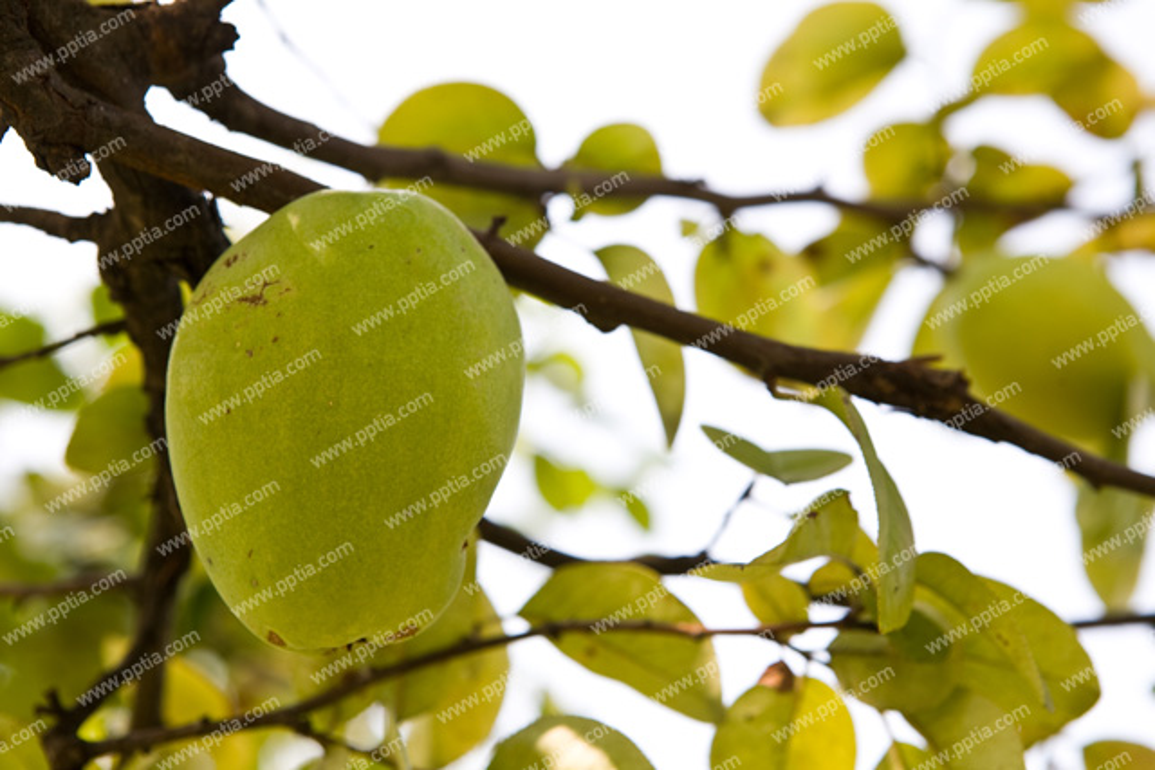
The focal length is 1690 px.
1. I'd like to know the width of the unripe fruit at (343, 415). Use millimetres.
Around 107 millimetres.
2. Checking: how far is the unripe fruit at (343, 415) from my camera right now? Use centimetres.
Around 38.3 centimetres.
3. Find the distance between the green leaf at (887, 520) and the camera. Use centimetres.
Around 40.2 centimetres.
